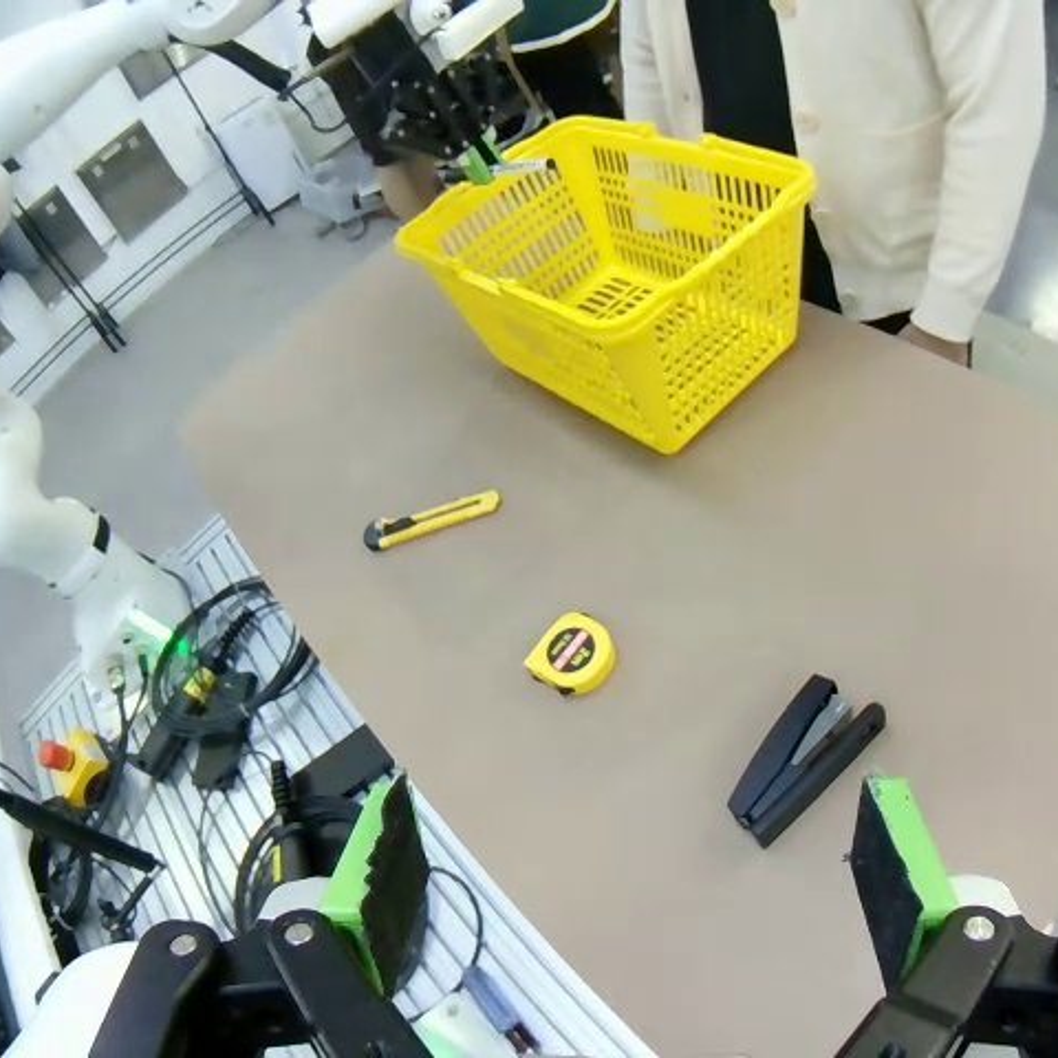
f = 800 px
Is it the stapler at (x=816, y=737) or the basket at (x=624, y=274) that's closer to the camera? The stapler.
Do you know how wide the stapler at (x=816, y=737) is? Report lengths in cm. 5.2 centimeters.
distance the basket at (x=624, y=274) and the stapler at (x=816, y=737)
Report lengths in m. 0.598 meters.
